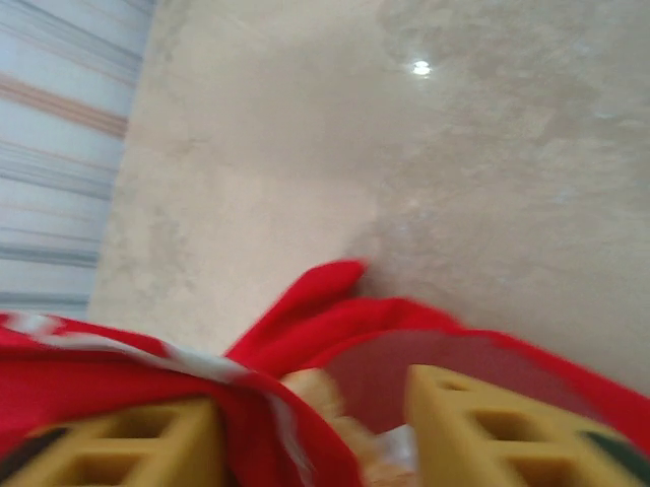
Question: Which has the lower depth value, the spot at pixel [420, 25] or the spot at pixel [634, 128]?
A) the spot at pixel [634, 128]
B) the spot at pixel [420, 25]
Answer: A)

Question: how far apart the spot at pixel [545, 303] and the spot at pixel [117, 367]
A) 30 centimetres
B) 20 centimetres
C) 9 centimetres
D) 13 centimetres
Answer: B)

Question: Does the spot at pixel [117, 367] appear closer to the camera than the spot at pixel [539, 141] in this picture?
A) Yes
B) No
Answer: A)

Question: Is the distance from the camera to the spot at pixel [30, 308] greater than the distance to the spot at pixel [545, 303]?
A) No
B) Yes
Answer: B)

